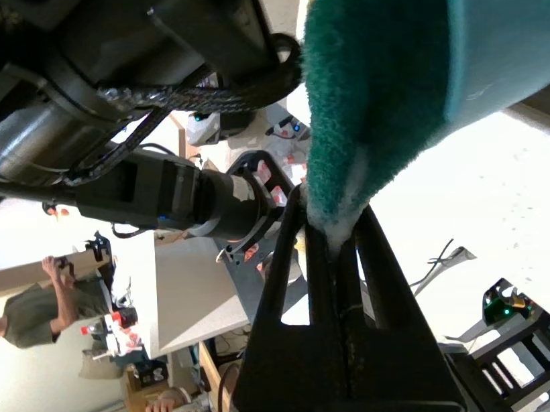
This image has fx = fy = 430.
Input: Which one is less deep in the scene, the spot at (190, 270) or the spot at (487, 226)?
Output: The spot at (487, 226).
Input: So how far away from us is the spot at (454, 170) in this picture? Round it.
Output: 29 centimeters.
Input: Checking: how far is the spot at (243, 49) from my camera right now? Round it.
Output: 16 centimeters.
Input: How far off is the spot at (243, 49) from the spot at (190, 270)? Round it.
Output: 157 centimeters.
